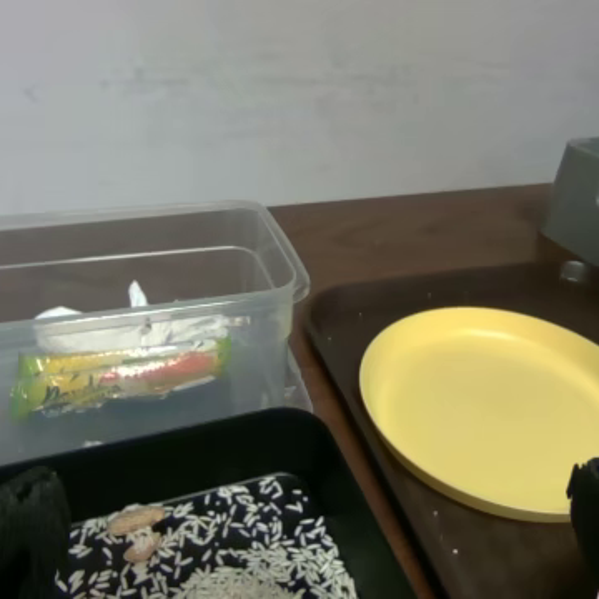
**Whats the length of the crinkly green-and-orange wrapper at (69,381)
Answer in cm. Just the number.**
10

